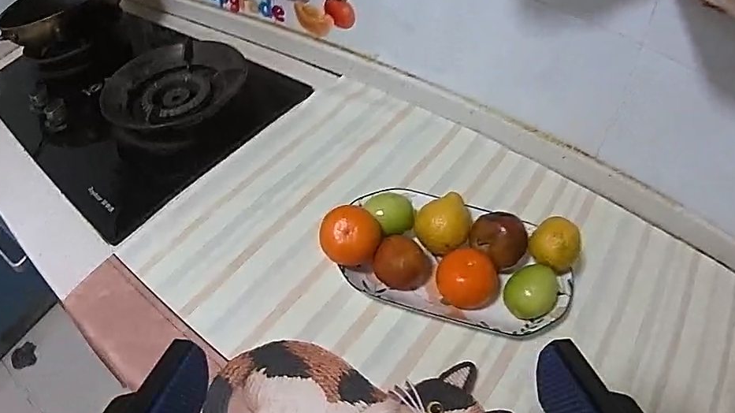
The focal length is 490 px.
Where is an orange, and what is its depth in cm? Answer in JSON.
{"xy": [350, 235], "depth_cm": 48.9}
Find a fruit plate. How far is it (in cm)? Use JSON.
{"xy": [495, 317], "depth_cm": 49.8}
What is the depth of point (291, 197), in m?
0.62
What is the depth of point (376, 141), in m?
0.69
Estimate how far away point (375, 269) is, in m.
0.50
